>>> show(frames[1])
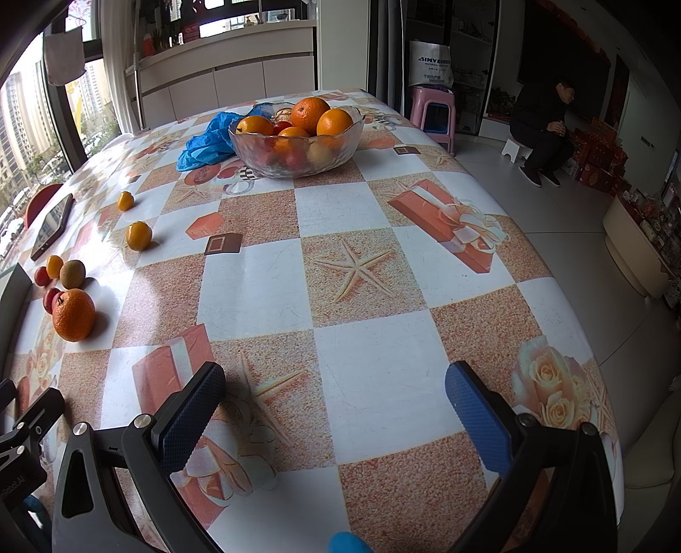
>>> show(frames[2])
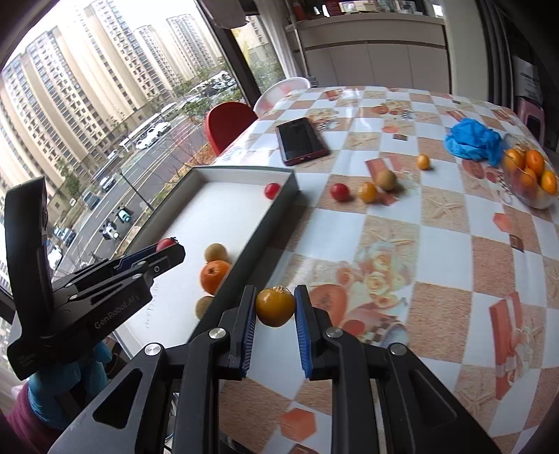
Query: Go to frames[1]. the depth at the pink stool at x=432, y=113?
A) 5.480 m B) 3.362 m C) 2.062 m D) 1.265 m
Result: D) 1.265 m
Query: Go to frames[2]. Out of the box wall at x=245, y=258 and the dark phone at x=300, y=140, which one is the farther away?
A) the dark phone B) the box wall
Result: A) the dark phone
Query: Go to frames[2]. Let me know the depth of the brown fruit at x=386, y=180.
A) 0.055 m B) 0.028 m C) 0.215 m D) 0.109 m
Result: C) 0.215 m
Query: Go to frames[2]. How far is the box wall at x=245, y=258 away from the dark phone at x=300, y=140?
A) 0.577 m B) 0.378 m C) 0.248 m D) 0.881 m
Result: C) 0.248 m
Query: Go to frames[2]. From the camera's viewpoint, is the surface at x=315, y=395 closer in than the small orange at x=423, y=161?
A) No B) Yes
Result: B) Yes
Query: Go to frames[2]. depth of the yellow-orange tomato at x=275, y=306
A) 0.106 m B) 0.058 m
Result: A) 0.106 m
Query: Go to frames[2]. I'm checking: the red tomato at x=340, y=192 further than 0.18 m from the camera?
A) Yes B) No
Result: A) Yes
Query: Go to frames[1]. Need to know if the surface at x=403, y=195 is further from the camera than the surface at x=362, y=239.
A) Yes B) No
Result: A) Yes
